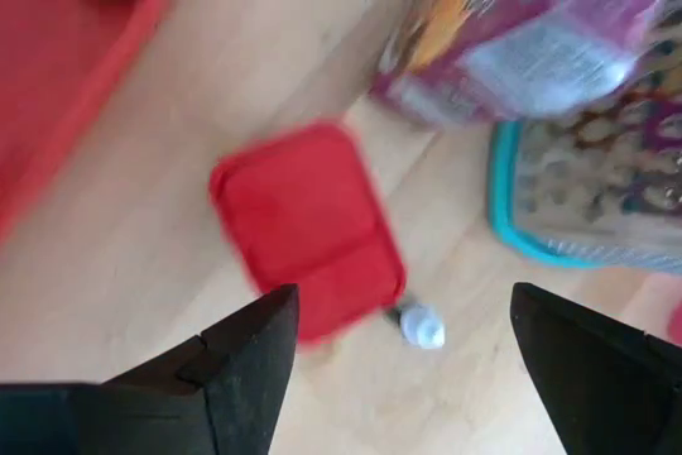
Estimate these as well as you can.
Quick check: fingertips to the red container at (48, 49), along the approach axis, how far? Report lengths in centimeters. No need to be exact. about 8 centimeters
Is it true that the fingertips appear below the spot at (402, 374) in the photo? no
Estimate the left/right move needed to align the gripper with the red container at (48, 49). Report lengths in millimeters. left 136 millimeters
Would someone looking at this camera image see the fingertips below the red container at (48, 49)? yes
